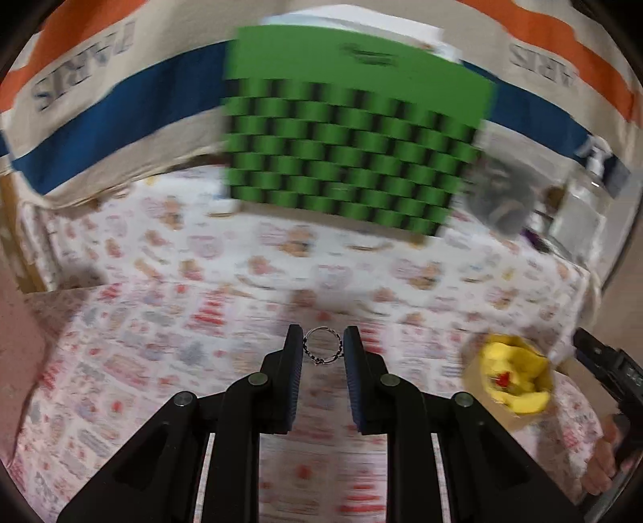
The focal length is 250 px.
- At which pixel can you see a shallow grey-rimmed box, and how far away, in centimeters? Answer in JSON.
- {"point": null, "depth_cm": null}
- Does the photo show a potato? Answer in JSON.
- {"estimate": false}
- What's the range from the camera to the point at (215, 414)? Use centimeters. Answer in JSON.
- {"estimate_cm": 6.8}
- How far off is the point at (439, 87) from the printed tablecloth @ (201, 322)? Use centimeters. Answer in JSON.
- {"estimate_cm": 30.3}
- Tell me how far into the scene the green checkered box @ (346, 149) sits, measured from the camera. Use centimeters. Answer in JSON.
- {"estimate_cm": 14.7}
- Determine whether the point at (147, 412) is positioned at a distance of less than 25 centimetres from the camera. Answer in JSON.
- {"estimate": true}
